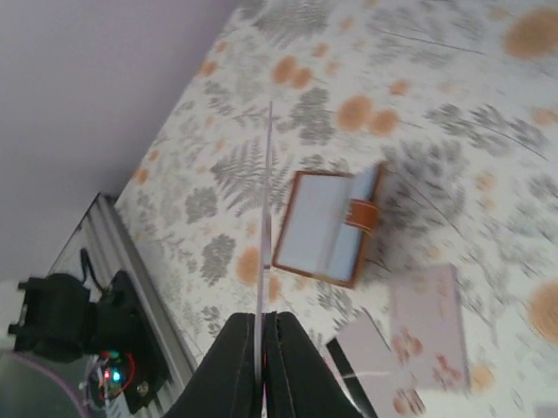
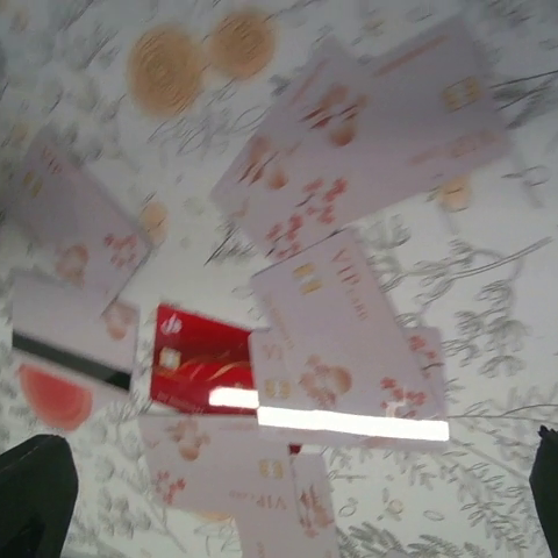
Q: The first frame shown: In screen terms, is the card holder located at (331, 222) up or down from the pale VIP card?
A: up
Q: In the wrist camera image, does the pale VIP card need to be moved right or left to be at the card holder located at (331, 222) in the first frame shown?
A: left
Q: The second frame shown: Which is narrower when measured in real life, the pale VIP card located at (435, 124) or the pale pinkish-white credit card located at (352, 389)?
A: the pale VIP card
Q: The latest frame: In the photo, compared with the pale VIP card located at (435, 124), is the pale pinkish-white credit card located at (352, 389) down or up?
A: down
